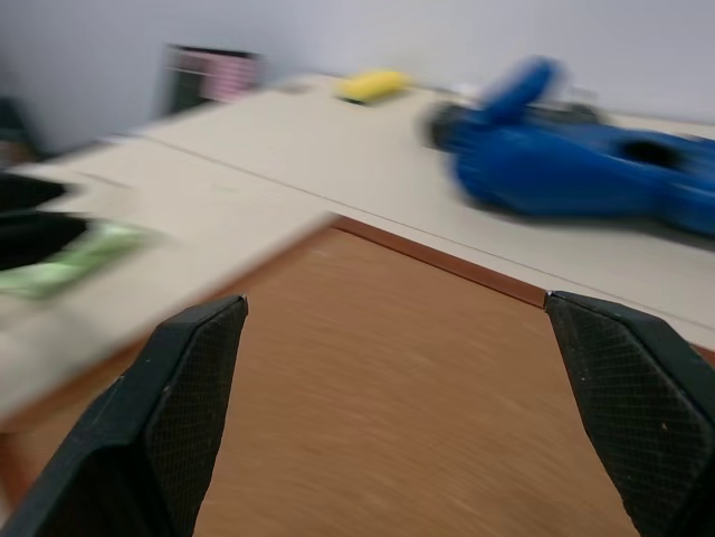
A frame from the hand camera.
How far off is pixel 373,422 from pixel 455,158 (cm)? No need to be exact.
28 centimeters.
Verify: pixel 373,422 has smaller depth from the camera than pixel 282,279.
Yes.
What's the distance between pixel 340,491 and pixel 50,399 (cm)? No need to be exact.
19 centimeters.
